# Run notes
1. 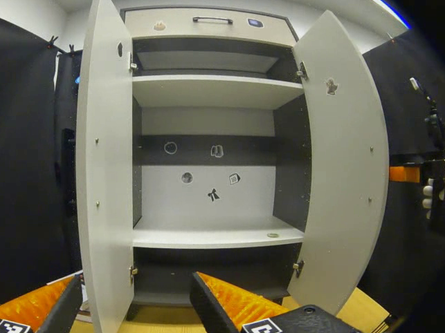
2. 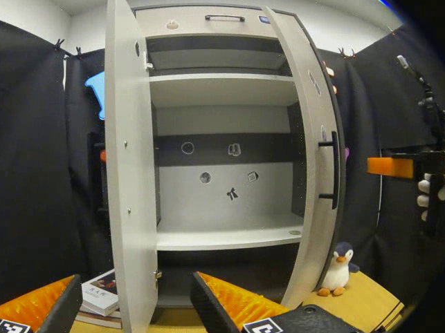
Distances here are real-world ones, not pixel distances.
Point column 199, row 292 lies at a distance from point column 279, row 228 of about 21 inches.
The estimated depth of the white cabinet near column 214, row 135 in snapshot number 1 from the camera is 29 inches.
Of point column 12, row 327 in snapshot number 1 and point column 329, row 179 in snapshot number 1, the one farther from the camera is point column 329, row 179 in snapshot number 1.
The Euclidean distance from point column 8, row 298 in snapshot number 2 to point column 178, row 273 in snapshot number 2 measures 29 inches.
